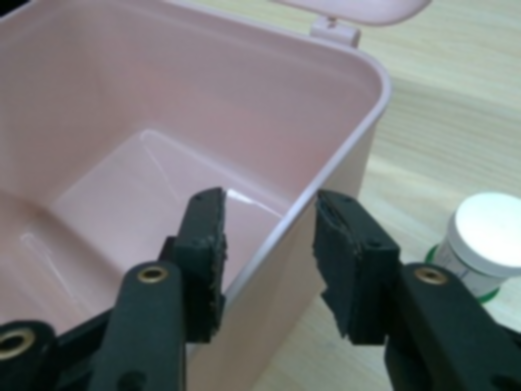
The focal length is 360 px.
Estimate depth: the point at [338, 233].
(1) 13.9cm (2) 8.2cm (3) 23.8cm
2
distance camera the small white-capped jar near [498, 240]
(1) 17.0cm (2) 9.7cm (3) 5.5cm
1
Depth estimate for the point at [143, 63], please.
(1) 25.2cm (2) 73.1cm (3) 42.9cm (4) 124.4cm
1
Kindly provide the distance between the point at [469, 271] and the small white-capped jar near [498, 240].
2.2cm
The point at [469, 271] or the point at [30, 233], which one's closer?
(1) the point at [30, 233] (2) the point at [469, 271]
2
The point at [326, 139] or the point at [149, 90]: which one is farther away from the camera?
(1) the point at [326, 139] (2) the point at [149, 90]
2
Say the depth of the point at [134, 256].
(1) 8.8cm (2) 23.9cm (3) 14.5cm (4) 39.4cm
2
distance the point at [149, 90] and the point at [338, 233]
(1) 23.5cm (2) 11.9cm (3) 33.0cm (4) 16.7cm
1
